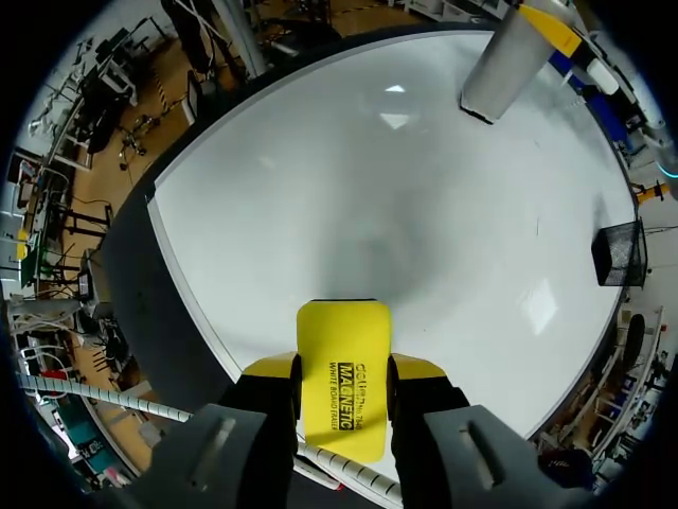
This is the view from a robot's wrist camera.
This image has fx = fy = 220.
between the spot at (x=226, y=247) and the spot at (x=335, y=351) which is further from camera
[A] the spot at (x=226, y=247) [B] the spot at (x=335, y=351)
[A]

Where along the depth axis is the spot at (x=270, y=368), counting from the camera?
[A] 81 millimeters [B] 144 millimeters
[A]

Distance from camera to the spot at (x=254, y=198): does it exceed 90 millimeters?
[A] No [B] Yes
[B]

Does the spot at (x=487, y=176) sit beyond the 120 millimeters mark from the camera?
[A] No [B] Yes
[B]

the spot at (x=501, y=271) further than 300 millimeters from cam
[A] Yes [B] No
[B]

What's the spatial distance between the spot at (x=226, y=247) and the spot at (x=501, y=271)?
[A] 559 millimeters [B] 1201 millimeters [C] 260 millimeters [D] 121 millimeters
[C]

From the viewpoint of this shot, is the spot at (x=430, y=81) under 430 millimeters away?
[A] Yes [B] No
[A]

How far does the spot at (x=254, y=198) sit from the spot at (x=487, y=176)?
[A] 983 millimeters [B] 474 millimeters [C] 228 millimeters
[C]

